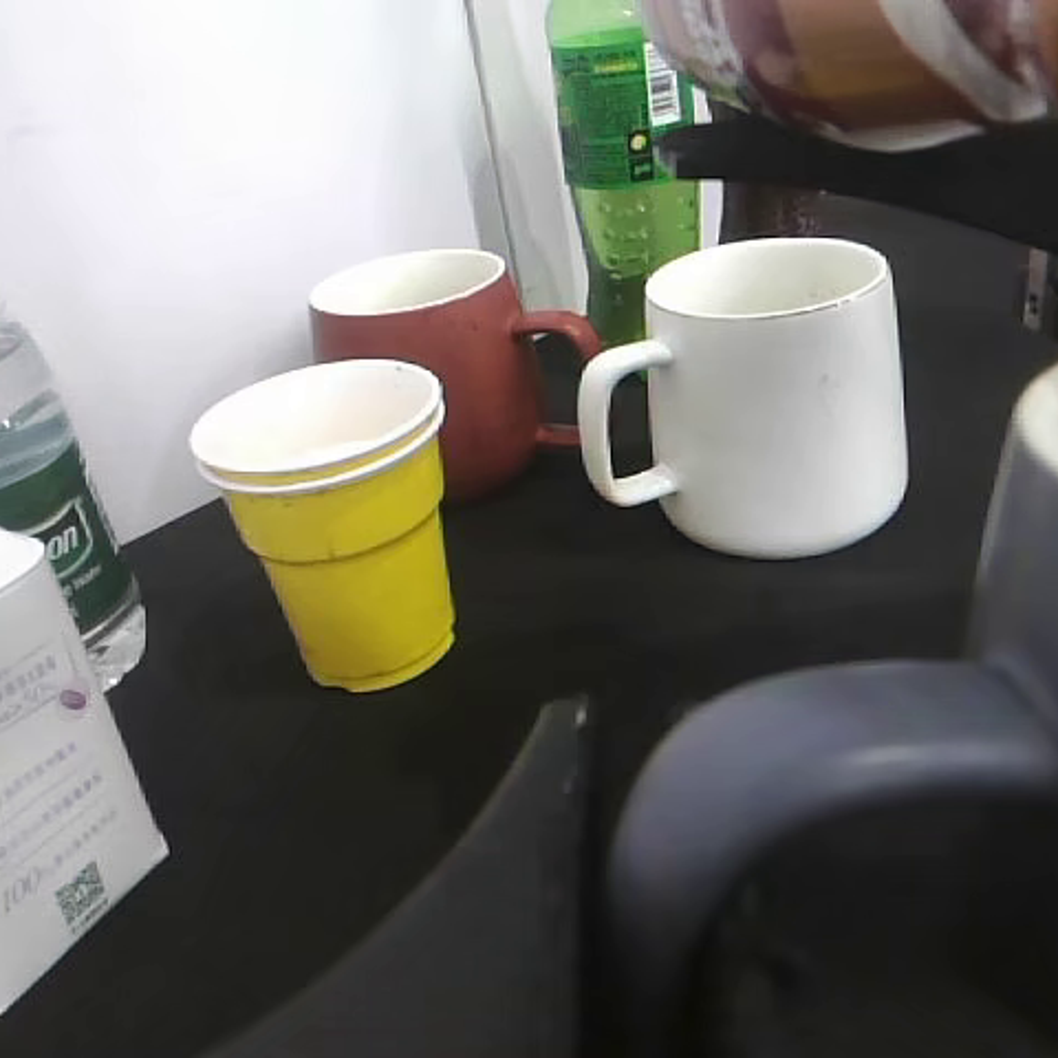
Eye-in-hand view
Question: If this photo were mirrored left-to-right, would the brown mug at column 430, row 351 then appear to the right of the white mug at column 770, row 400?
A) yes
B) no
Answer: A) yes

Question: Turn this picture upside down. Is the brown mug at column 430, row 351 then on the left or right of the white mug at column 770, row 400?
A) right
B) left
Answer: A) right

